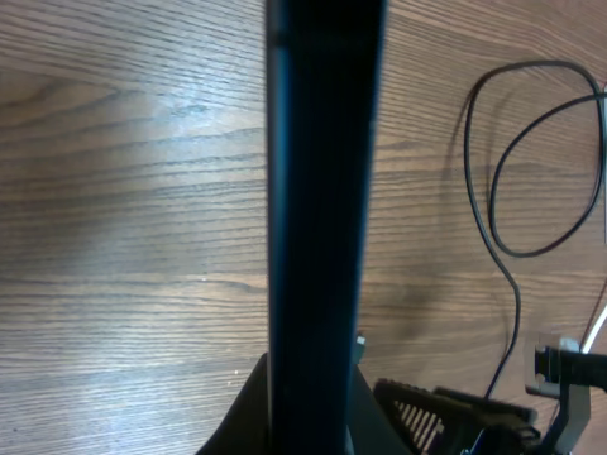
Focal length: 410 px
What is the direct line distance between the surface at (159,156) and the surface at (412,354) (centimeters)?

about 31.2cm

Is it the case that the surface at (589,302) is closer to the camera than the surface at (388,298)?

no

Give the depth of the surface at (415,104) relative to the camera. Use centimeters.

about 35.0cm

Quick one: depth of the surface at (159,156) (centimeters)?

about 26.8cm

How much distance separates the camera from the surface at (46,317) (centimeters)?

about 26.0cm

